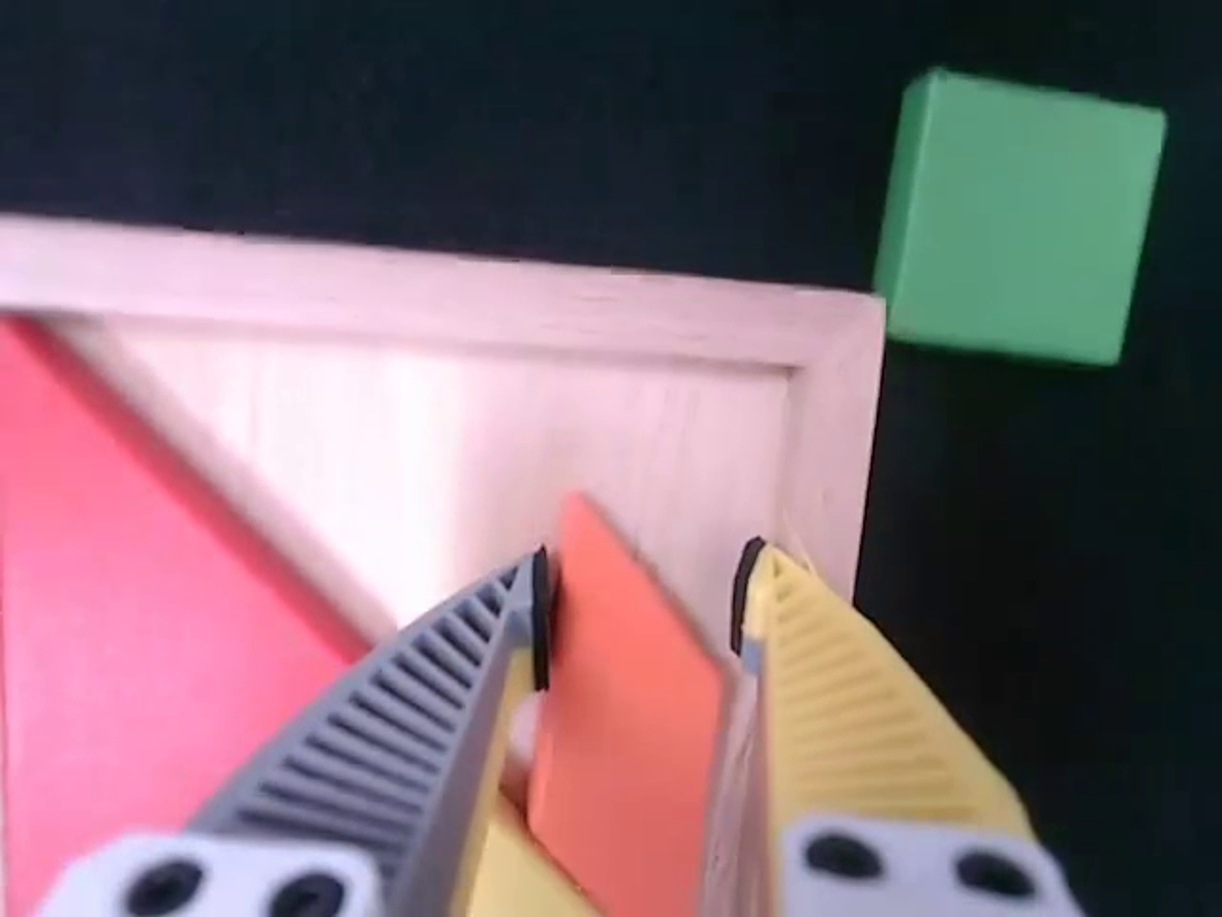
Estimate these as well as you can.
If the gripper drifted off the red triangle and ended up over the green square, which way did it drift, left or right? Right
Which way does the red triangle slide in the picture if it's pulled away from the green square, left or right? Left
